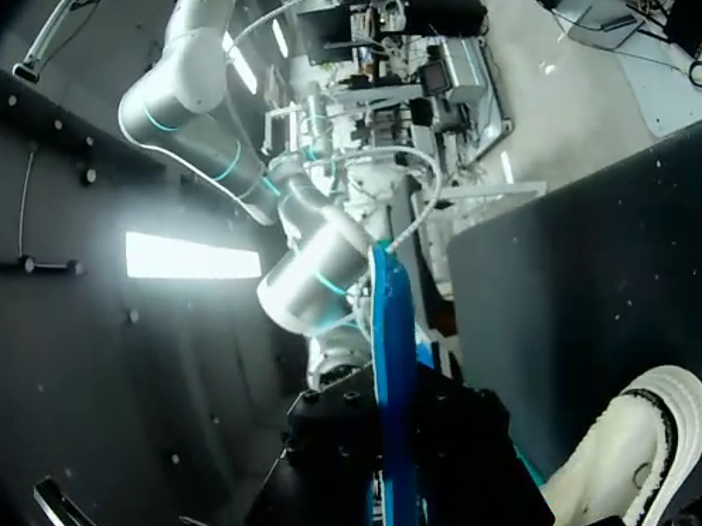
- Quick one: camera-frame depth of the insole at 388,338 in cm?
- 8.8 cm
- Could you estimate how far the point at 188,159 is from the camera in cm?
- 44.2 cm
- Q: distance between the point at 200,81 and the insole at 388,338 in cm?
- 43.8 cm
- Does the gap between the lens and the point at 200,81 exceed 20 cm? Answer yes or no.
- Yes
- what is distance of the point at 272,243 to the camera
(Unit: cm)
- 532.6 cm
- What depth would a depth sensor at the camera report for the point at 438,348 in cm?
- 131.8 cm
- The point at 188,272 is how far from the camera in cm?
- 225.1 cm
